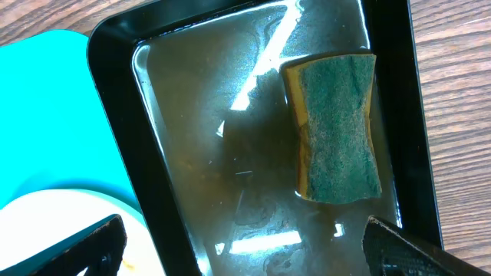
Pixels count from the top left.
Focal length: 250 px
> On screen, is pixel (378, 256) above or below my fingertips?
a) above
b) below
b)
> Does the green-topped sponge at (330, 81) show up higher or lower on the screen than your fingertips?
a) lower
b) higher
b)
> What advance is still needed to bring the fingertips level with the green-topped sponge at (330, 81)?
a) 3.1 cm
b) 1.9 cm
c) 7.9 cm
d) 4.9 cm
c)
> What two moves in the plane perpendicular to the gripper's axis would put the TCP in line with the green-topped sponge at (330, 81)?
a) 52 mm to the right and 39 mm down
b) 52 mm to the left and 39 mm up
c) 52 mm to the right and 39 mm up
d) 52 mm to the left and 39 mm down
c)
